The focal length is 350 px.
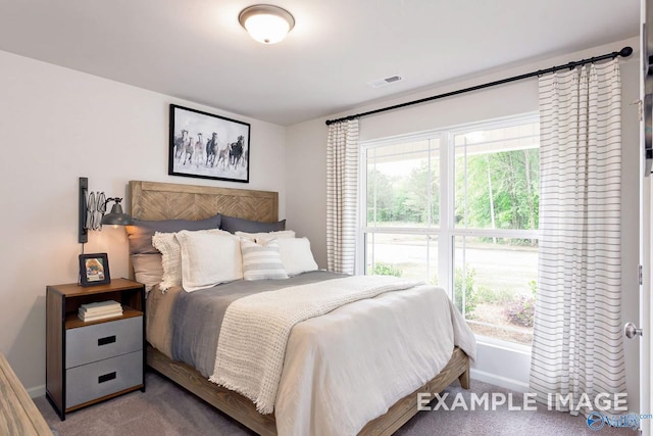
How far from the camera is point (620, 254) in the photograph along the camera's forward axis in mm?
2207

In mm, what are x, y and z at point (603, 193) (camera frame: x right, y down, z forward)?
(1778, -157, 2240)

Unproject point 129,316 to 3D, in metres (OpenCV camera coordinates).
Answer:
(-1.42, 0.70, 2.51)

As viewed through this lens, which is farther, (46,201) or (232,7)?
(46,201)

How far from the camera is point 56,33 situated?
7.11ft

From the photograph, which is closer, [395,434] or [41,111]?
[395,434]

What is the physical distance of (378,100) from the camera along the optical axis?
3434 millimetres

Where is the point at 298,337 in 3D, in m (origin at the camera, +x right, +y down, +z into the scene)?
(-0.13, 0.57, 1.66)

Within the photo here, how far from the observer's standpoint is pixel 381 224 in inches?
143

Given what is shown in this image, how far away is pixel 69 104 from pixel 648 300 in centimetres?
358

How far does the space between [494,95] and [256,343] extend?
8.40 ft

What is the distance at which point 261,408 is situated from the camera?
66.1 inches

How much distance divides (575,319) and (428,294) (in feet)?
3.22

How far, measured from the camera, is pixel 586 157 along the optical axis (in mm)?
2312

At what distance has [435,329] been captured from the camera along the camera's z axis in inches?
90.1

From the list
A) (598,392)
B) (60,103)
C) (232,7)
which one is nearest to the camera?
(232,7)

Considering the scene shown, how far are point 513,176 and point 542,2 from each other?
129cm

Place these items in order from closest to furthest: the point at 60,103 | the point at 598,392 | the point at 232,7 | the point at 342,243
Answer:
the point at 232,7 < the point at 598,392 < the point at 60,103 < the point at 342,243

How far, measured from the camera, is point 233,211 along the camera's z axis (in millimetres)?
3730

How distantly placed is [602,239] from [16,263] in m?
3.97

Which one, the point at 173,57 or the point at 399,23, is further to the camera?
the point at 173,57

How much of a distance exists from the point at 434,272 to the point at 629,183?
5.05 ft

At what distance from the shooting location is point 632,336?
1.20 m
